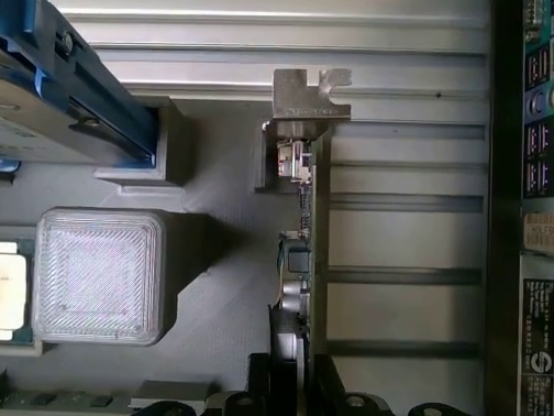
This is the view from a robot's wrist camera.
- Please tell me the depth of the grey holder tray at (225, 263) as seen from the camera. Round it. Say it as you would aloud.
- twenty-three centimetres
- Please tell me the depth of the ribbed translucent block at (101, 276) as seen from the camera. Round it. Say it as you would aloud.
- nine centimetres
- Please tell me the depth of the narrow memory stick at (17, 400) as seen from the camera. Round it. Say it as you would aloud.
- twenty-one centimetres
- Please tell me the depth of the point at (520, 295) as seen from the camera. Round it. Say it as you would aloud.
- twenty-two centimetres
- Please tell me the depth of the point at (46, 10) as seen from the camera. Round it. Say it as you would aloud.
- nine centimetres
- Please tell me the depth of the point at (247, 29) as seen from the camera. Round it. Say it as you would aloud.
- twenty-four centimetres
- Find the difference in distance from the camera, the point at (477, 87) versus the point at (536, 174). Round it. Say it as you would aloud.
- three centimetres
